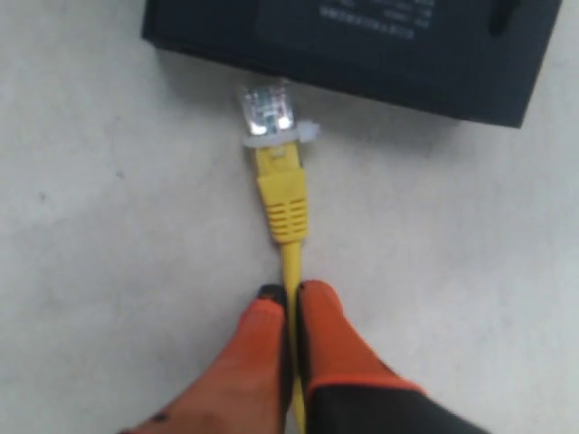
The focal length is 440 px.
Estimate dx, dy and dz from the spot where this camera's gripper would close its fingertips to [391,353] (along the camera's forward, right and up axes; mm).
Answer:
(14, 29, -13)

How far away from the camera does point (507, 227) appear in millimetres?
131

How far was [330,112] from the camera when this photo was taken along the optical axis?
4.46 inches

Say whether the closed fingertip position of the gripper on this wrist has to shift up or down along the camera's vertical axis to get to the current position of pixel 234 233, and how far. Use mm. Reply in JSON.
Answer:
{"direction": "up", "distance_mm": 24}

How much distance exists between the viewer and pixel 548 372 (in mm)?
148

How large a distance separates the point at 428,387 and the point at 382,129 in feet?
0.269

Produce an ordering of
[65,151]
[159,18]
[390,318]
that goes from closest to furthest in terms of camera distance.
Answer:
[159,18] < [65,151] < [390,318]

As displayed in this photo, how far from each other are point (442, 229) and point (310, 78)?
65 mm

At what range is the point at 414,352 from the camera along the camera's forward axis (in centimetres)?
13.6

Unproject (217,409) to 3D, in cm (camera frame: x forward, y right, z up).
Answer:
(6.5, -1.0, -3.0)

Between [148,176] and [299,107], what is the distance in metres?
0.041

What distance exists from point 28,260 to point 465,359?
0.126m

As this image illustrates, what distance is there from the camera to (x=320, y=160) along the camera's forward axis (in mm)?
116

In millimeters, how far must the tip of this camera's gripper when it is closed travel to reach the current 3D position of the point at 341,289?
16

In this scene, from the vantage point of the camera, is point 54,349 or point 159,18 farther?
point 54,349

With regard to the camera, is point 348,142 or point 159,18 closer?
point 159,18

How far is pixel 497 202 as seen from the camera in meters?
0.129

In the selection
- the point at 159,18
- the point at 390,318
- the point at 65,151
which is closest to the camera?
the point at 159,18

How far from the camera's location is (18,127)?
10.1 cm

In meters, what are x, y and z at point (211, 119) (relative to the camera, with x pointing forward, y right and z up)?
(0.108, -0.019, 0.019)

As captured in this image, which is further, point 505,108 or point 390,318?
point 390,318

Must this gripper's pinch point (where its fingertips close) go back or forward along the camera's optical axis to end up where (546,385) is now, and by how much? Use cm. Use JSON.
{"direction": "forward", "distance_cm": 2.9}

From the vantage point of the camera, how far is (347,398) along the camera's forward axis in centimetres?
6.7

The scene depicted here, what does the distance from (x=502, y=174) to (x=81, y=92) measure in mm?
112

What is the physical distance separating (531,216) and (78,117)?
12.5 centimetres

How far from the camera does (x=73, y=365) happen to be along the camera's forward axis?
11.6 cm

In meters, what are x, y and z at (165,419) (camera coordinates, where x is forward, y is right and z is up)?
(0.062, -0.017, -0.031)
